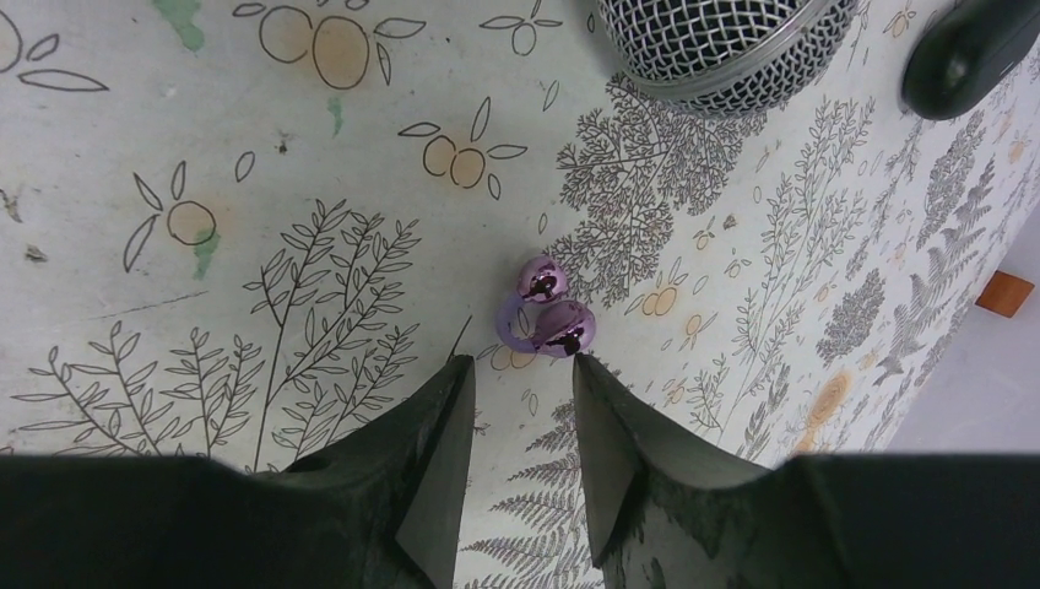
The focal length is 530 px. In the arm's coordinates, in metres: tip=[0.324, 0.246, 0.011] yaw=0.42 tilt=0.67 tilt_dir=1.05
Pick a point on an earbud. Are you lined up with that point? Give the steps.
Earbud: pixel (564, 324)
Going straight down, the gripper lands at: (506, 351)
Error right in the picture ~ 0.014 m
Error up in the picture ~ 0.009 m
Picture right, in the arm's axes = (cos(yaw), sin(yaw)) = (cos(0.42), sin(0.42)) = (0.913, 0.408)
Picture up, in the arm's axes = (-sin(yaw), cos(yaw)) = (-0.408, 0.913)
Move = error right * picture right + error up * picture up = 0.014 * (0.913, 0.408) + 0.009 * (-0.408, 0.913) = (0.009, 0.014) m
Goal = tip + move = (0.324, 0.246) + (0.009, 0.014) = (0.333, 0.260) m
Distance to move = sqrt(0.009**2 + 0.014**2) = 0.017 m
Lined up (within 0.02 m)? 0.017 < 0.02, so yes
